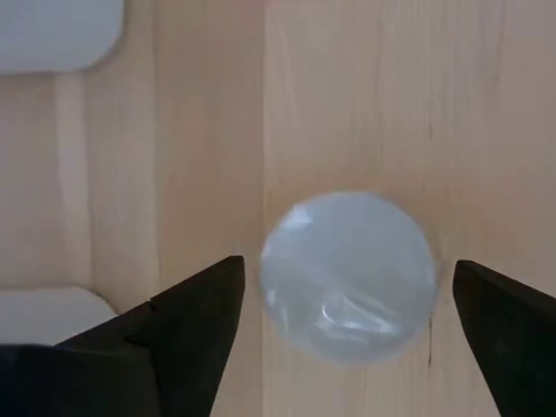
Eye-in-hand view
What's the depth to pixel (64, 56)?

16.4 centimeters.

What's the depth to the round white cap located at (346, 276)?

9.0 centimeters.

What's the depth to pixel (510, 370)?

7.5 centimeters.

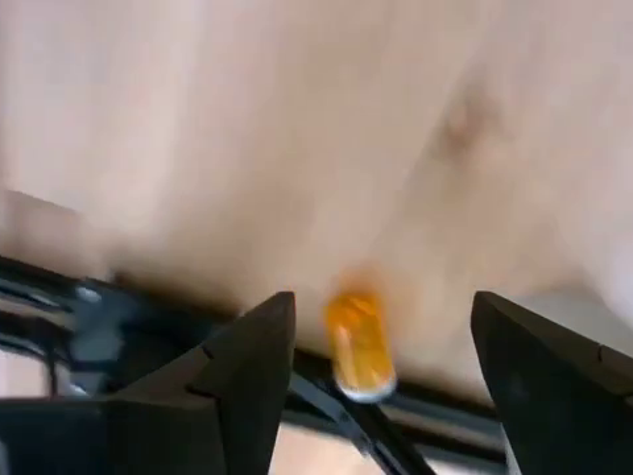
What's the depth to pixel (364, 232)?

28.4 centimeters.

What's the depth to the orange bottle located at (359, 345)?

27.7 centimeters.

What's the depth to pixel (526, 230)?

27.6 centimeters.

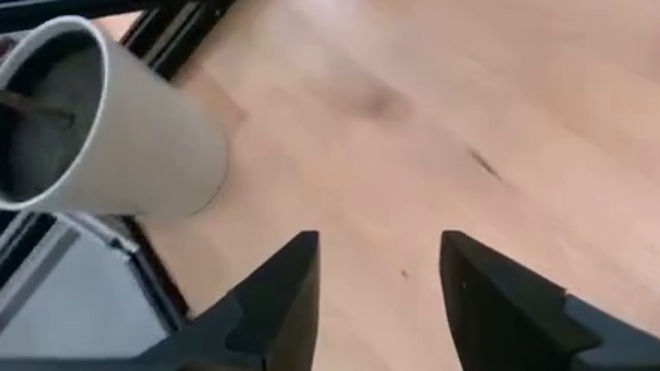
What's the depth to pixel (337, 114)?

37.2 centimeters.

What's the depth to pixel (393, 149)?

34.1 centimeters.

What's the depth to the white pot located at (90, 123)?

33.6 centimeters.

